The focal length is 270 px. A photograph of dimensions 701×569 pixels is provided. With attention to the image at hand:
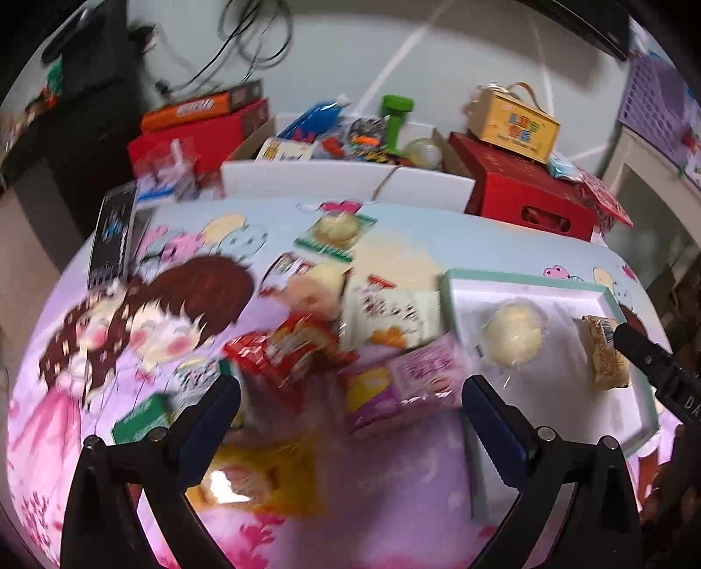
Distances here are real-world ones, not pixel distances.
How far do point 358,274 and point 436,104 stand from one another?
1.803 feet

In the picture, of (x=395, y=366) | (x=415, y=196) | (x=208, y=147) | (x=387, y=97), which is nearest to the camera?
(x=395, y=366)

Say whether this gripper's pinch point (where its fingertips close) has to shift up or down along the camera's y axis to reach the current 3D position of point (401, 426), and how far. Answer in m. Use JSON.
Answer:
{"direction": "down", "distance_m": 0.062}

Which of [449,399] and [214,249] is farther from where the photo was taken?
[214,249]

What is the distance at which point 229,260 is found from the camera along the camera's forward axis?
0.280 meters

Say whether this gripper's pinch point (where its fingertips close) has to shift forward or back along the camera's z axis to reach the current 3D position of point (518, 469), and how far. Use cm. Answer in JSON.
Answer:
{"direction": "back", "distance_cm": 7.3}

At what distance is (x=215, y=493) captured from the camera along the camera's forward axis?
113 mm

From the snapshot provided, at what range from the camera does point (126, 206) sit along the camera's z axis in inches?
10.59

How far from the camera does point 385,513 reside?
5.71 inches

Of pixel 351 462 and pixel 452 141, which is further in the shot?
pixel 452 141

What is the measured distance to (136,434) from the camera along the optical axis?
138mm

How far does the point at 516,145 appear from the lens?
46.5 cm

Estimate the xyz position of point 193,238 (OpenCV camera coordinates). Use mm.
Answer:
(-202, -81, 302)

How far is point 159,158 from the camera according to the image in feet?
1.216

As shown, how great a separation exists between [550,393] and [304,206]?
0.371m

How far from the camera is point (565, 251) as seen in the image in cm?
34.5

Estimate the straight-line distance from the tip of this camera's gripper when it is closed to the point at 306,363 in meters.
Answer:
0.053

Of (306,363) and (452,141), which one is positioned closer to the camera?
(306,363)

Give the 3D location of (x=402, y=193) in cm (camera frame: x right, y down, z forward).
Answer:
(8.3, -16.8, 39.0)

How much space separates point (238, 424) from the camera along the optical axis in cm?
16.3

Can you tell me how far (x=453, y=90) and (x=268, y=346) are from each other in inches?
27.05

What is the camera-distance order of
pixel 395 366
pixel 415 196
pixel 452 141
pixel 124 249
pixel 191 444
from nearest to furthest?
pixel 191 444 < pixel 395 366 < pixel 124 249 < pixel 415 196 < pixel 452 141

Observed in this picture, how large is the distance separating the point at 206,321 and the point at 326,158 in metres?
0.420

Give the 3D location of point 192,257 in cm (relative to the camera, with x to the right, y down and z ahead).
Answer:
(-18.7, -5.3, 28.2)

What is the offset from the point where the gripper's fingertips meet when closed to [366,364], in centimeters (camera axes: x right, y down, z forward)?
(1.4, 1.8, 8.8)

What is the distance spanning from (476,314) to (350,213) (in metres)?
0.202

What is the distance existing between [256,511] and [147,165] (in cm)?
54.7
